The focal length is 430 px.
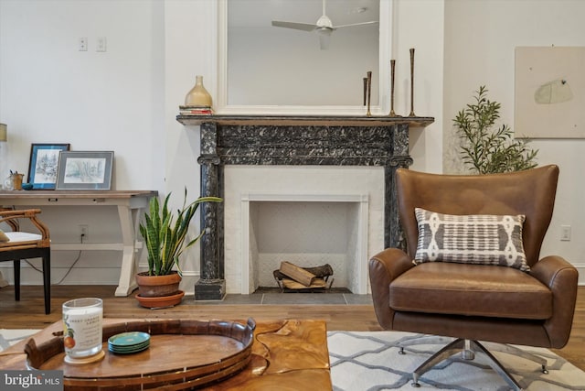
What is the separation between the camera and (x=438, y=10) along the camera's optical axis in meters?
3.05

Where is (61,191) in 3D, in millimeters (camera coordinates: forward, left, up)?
(3074, 1644, 26)

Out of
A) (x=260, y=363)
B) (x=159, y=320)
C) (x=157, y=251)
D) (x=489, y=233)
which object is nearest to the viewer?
(x=260, y=363)

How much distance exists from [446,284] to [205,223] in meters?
1.83

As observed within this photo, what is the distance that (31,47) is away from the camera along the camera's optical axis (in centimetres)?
341

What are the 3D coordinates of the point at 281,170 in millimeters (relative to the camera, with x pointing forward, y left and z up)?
(3102, 82, 177)

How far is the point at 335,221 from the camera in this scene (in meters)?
3.40

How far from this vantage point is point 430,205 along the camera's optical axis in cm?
218

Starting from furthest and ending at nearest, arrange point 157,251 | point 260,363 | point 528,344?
point 157,251
point 528,344
point 260,363

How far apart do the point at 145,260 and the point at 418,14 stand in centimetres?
274

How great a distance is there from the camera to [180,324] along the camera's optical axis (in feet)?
3.83

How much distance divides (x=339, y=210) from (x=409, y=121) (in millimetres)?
896

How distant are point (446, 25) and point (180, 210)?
250cm

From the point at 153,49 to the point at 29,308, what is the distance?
2050mm

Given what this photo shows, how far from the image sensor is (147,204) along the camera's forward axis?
3.39 meters

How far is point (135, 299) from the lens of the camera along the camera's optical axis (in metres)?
3.00

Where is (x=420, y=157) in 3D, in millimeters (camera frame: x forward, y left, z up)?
(3125, -923, 271)

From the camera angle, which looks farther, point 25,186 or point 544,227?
point 25,186

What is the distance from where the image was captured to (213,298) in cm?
296

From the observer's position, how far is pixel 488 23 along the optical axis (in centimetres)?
339

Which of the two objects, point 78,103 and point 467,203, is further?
point 78,103

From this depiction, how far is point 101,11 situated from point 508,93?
10.8 ft

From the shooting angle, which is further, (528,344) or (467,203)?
(467,203)
